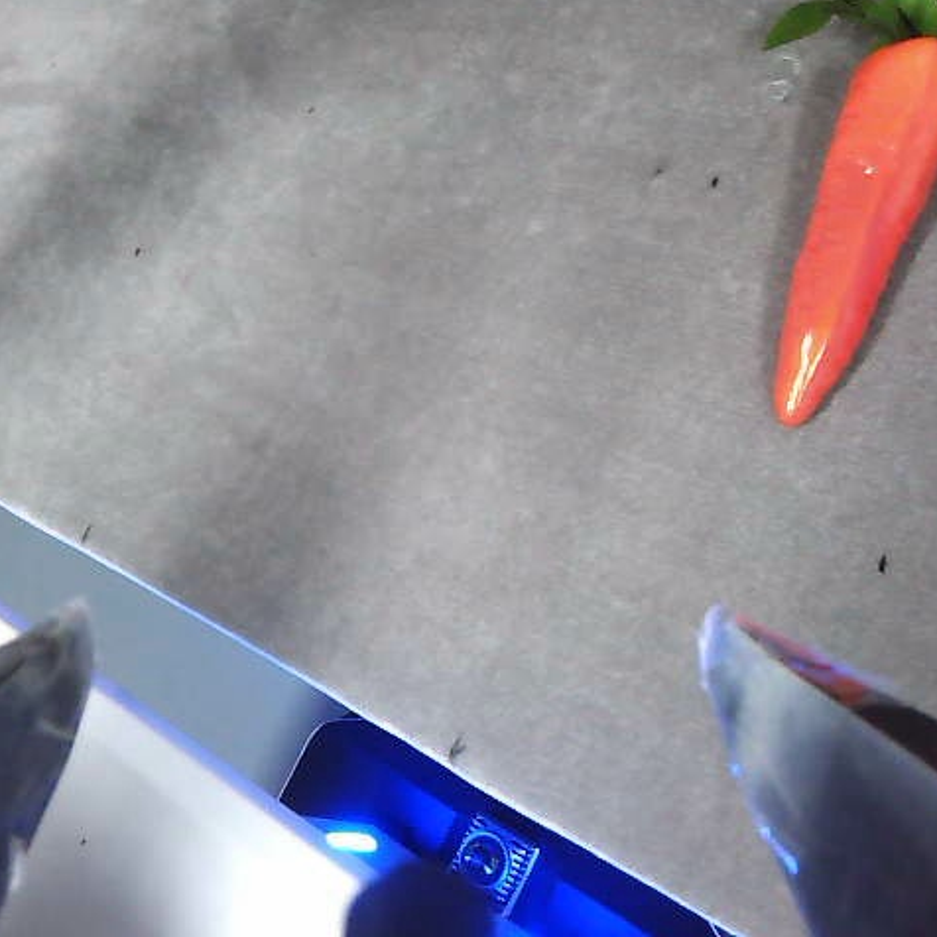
Estimate the left/right move needed to align the gripper with the carrot located at (x=863, y=219).
Answer: right by 0.156 metres
Along the approach direction, how far is the carrot located at (x=863, y=219) past the fingertips?
Answer: ~0.197 metres
Homework: given the wrist camera view, must the robot's hand move up or down to point directly at the carrot located at (x=863, y=219)?
Answer: up
